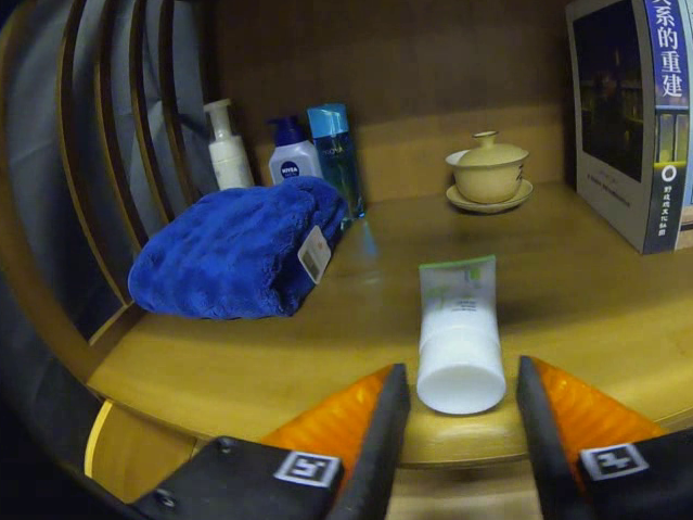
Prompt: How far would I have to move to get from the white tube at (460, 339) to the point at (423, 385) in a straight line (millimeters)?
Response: around 30mm

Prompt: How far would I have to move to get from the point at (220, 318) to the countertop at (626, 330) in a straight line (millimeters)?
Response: around 294mm

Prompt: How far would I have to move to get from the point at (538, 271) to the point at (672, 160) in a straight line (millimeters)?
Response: around 147mm

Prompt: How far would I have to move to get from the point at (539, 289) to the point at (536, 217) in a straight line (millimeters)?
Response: around 129mm

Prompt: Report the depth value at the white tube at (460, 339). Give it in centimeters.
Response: around 15.0cm

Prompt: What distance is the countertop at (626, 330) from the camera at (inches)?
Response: around 6.4in

